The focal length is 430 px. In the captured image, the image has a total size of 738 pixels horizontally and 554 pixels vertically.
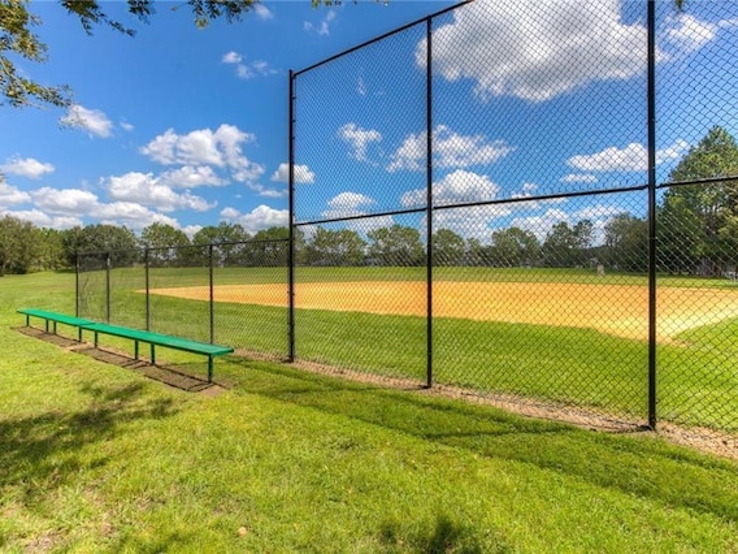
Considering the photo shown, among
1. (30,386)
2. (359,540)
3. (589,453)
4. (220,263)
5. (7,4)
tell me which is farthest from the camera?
(220,263)

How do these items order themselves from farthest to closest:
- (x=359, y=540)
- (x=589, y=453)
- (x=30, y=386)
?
(x=30, y=386), (x=589, y=453), (x=359, y=540)

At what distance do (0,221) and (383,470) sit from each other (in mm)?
90825

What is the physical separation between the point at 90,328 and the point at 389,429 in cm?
656

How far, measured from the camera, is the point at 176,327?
10.5 metres

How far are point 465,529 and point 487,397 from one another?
96.4 inches

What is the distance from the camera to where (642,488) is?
2809 millimetres

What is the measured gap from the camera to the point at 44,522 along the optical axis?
9.22 ft

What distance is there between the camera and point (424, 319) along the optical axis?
11.0 meters

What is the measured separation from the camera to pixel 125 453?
3.69 meters

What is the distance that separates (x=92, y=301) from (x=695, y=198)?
44.7ft

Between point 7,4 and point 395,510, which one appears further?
point 7,4

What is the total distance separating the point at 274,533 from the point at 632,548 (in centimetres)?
198

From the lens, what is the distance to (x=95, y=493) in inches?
122

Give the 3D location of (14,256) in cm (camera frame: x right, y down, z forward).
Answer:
(-5617, -320, 7056)

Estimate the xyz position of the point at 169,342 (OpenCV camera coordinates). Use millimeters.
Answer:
(-2877, 949, 6337)

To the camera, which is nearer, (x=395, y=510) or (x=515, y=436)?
(x=395, y=510)

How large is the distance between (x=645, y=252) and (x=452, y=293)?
14285 millimetres

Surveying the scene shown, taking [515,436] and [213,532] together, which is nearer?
[213,532]

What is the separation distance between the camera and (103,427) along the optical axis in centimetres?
427

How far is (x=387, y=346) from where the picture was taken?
771 cm

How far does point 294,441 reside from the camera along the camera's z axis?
3765mm

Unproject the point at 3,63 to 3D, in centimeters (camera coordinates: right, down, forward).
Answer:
(-378, -221, 460)
